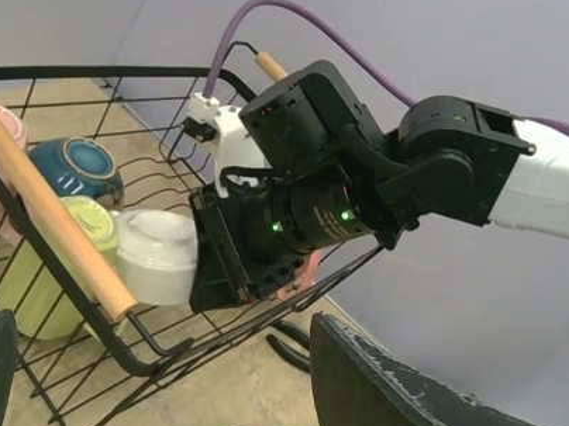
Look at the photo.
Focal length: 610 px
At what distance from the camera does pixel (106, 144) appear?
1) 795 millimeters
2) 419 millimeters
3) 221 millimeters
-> 1
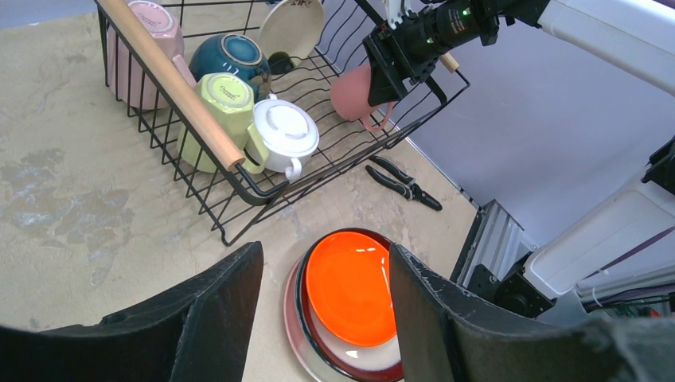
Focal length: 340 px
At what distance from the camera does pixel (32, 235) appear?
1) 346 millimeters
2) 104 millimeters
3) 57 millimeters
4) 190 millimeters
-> 1
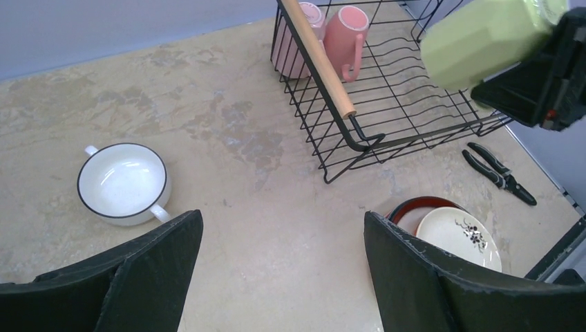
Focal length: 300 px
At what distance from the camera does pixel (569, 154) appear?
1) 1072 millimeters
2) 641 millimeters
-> 2
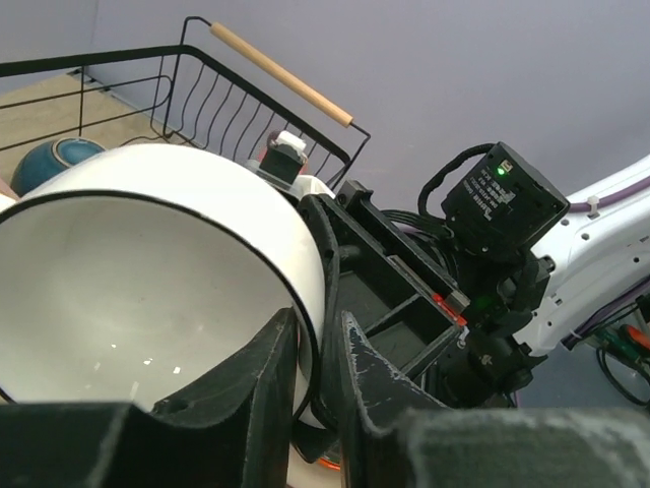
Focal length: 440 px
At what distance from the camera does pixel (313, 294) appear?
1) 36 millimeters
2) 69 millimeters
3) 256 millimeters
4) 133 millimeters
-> 4
